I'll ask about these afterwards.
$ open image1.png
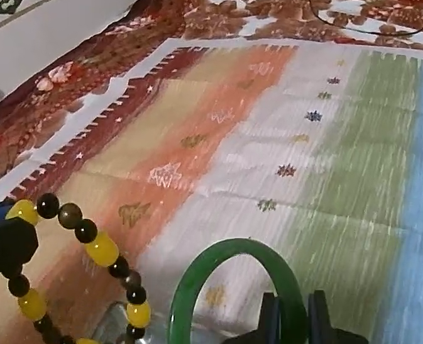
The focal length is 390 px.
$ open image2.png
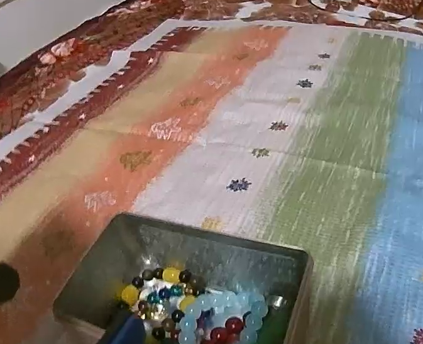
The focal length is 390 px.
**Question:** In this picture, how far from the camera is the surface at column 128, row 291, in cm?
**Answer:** roughly 28.0 centimeters

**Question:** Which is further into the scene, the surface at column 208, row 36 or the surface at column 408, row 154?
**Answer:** the surface at column 208, row 36

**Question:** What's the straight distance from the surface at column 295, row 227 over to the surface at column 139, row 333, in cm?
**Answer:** roughly 23.5 centimeters

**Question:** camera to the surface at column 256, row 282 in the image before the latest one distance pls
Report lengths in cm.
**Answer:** roughly 31.2 centimeters

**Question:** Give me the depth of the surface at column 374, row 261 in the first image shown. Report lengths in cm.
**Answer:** roughly 30.3 centimeters

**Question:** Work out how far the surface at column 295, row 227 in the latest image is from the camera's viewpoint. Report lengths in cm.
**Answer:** roughly 32.3 centimeters

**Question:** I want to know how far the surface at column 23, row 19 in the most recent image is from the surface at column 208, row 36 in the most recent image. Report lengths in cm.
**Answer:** roughly 52.7 centimeters

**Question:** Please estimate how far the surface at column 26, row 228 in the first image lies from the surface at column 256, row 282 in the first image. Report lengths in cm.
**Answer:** roughly 22.1 centimeters

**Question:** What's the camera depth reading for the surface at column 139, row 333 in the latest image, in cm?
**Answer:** roughly 10.8 centimeters

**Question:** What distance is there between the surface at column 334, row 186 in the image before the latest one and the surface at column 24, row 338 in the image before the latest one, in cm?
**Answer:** roughly 34.4 centimeters

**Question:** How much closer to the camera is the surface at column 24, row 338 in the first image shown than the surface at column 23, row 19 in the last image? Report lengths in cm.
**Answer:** 57.3 centimeters

